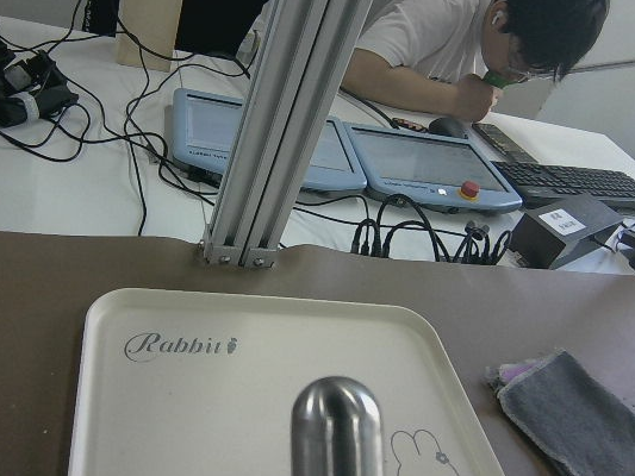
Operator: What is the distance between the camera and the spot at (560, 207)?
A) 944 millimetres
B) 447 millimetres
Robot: A
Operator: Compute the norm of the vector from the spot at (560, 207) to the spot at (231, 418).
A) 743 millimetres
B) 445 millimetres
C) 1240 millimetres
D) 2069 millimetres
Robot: A
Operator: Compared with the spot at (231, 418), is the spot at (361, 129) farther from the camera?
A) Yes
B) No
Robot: A
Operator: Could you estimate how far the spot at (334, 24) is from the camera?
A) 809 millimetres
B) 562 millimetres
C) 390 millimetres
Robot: C
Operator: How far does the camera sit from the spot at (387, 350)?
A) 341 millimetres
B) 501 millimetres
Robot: B
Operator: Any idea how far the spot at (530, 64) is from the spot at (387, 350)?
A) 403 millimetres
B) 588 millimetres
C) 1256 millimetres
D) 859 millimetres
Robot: D
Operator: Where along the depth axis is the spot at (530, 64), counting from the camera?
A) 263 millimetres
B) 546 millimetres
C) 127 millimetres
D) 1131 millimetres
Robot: D
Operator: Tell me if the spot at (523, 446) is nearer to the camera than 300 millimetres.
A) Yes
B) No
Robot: B
